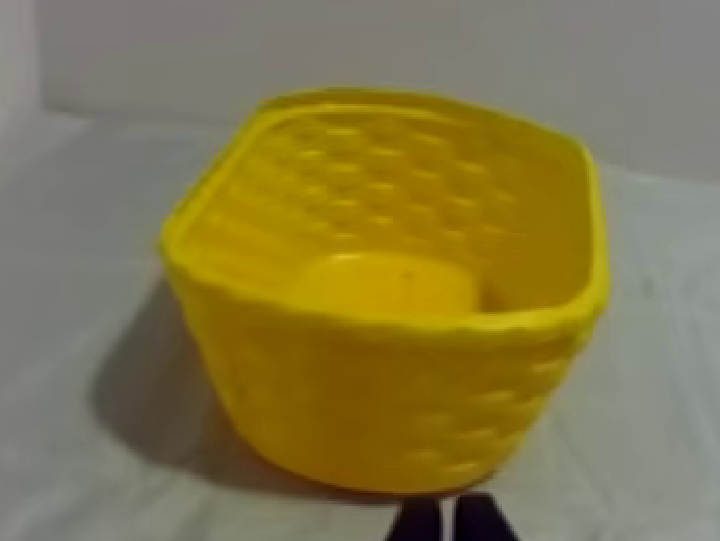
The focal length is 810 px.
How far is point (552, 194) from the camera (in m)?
0.455
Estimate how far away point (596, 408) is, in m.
0.441
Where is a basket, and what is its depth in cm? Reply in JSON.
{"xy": [386, 250], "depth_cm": 52.5}
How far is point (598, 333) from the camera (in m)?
0.497
